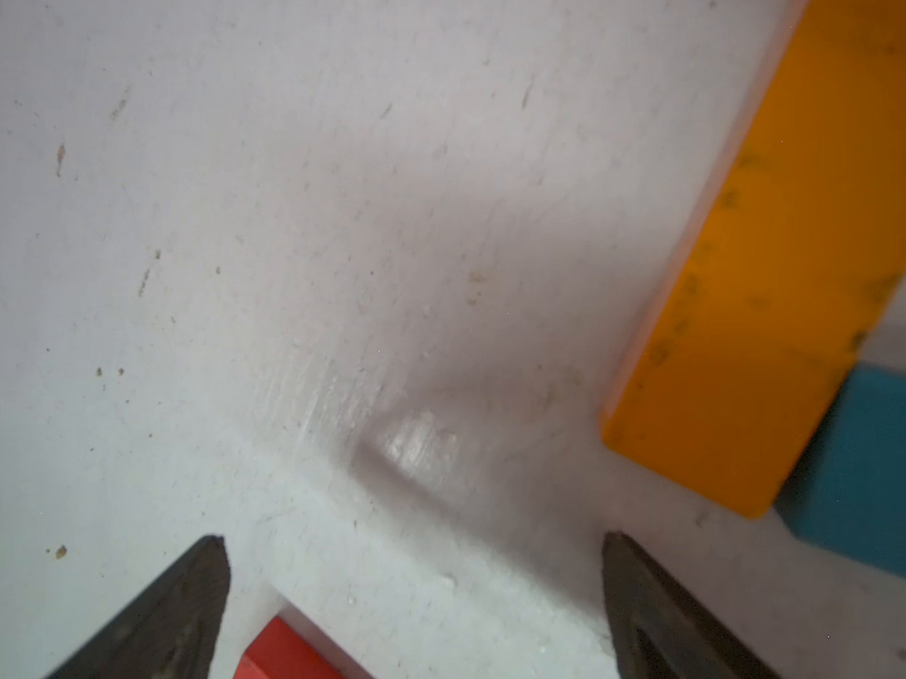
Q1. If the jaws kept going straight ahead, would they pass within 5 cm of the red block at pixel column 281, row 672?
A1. No

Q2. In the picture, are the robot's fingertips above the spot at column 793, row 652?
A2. Yes

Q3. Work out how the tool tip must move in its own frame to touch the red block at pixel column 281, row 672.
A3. 4.2 cm to the left / 5.4 cm down / 0.6 cm forward

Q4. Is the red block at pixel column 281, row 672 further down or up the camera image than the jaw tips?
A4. Down

